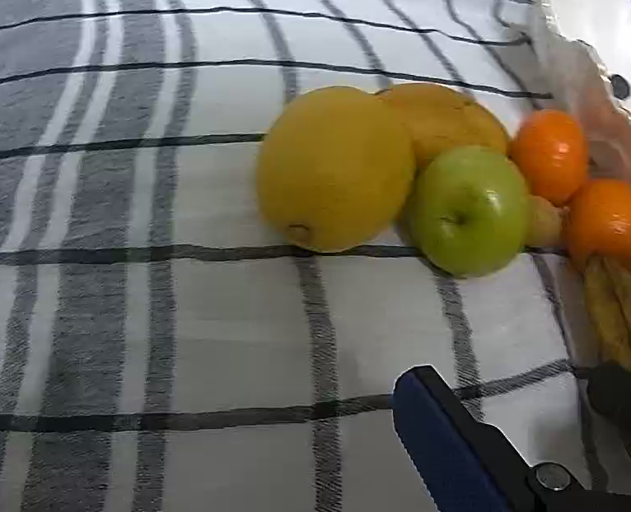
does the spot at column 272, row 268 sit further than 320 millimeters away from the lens no
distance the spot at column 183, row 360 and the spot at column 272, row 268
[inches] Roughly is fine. approx 2 inches
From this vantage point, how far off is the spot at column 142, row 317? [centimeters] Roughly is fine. 16 centimeters or so.
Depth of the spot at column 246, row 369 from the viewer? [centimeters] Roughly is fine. Maybe 16 centimeters.
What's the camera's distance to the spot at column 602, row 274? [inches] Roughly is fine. Maybe 7 inches.
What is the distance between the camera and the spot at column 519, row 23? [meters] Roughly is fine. Close to 0.37 meters.
